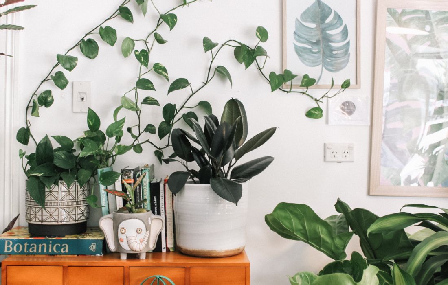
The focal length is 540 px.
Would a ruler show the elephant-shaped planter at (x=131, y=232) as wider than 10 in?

No

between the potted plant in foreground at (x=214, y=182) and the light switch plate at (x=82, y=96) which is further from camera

The light switch plate is the farther one.

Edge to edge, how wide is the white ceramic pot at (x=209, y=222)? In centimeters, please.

26 cm or so.

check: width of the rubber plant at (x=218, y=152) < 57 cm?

Yes

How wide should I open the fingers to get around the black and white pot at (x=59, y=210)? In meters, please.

Just about 0.22 m.

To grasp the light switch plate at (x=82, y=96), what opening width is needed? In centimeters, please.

About 7 cm across.

